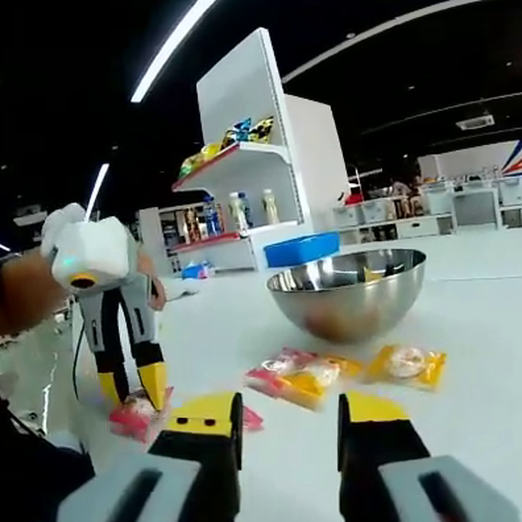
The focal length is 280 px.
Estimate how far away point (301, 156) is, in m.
3.035
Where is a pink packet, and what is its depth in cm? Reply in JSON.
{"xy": [135, 415], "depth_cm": 20.0}
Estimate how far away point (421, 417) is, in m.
0.168
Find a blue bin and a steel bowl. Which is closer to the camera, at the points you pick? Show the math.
Blue bin: pixel (301, 249), depth ≈ 100.8 cm
Steel bowl: pixel (349, 293), depth ≈ 25.0 cm
Comparison: 25.0 < 100.8
Closer: steel bowl
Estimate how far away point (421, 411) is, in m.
0.173
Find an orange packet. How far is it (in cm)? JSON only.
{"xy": [407, 363], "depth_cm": 22.1}
